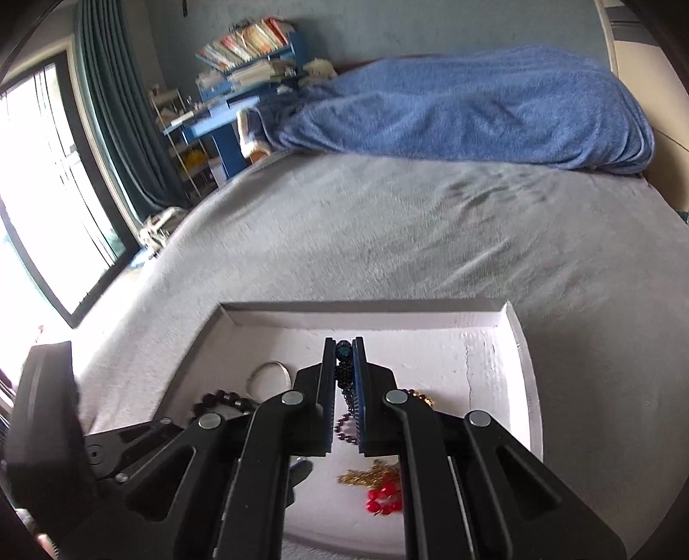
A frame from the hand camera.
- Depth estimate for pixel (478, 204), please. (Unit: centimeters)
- 37.6 centimeters
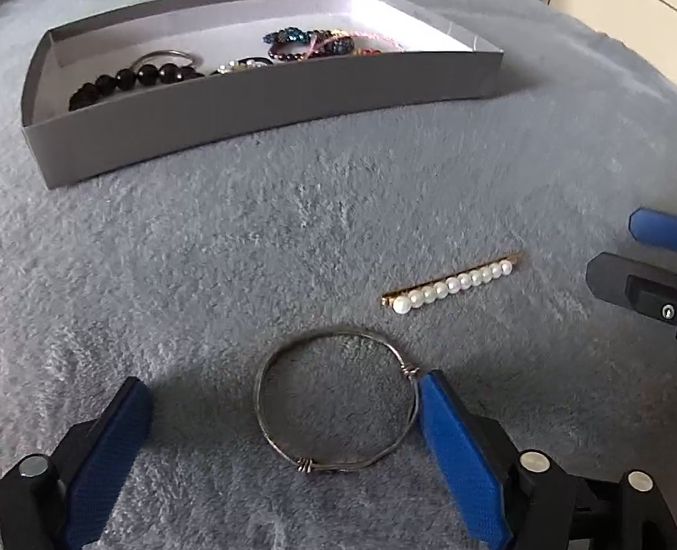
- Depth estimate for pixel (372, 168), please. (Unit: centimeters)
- 18.6 centimeters
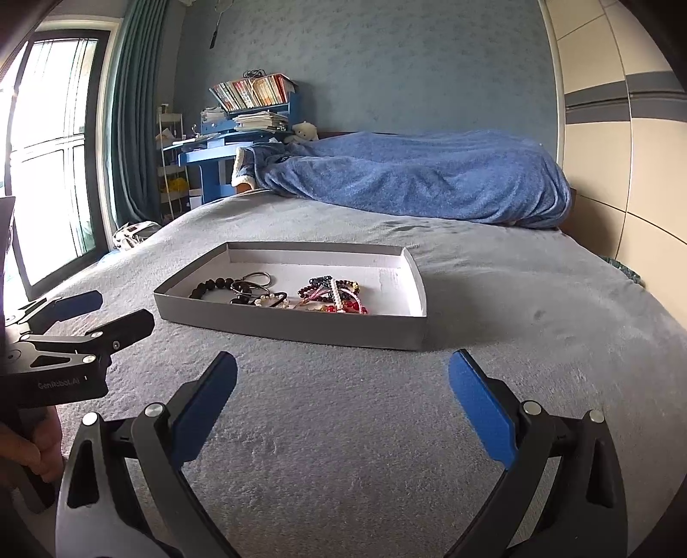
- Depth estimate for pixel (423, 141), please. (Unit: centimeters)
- 104.0 centimeters
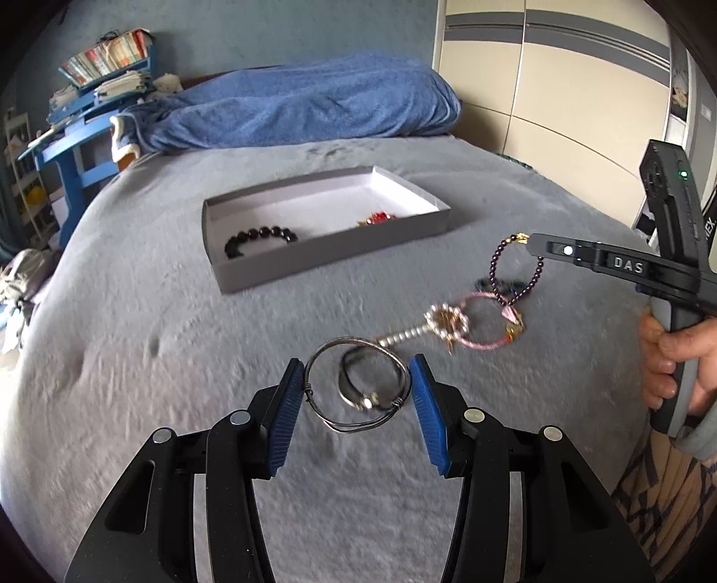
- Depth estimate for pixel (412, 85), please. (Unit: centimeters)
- 85.1 centimeters
